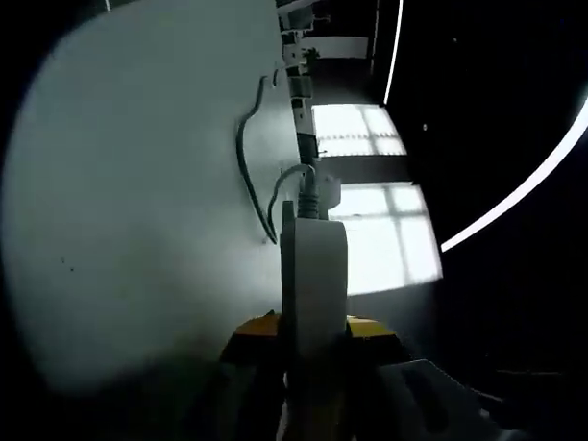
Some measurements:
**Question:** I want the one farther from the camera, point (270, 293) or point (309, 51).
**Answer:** point (309, 51)

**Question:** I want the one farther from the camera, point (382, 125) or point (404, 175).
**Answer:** point (382, 125)

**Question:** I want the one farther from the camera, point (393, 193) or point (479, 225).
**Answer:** point (393, 193)

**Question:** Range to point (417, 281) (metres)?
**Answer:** about 2.41 m

